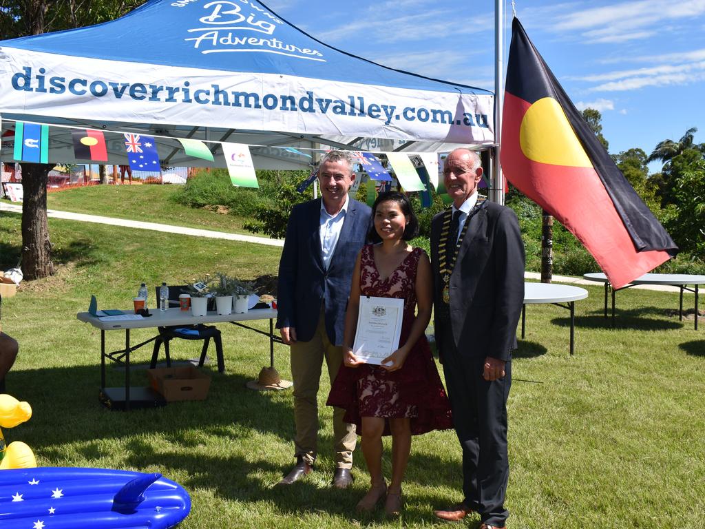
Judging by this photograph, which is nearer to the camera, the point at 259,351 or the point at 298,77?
the point at 298,77

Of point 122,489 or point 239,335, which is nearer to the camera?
point 122,489

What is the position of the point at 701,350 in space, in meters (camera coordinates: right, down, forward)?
(4.21, 1.03, 7.98)

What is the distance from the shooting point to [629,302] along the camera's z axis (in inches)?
471

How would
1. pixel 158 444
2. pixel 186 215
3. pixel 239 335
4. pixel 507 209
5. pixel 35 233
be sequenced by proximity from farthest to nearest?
pixel 186 215
pixel 35 233
pixel 239 335
pixel 158 444
pixel 507 209

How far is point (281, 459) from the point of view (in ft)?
14.7

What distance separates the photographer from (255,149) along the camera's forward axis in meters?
7.53

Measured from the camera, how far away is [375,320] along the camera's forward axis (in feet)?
11.1

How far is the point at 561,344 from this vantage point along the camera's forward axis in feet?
27.6

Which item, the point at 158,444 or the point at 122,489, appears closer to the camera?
the point at 122,489

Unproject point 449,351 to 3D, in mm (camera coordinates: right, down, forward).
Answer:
(487, 438, 3326)

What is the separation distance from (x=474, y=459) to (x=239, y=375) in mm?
3893

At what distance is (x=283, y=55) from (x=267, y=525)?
3.63 meters

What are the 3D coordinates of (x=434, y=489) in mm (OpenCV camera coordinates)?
(487, 1340, 3943)

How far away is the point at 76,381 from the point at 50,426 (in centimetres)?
148

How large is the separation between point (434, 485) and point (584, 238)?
174 centimetres

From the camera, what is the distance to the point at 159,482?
3.62m

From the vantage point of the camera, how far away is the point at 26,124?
14.8 feet

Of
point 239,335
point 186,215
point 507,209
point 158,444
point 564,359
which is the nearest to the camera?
point 507,209

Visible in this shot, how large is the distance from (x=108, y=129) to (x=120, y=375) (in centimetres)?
252

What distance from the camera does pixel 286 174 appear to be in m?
23.8

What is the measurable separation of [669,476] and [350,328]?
2269mm

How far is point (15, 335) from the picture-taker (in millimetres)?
8859
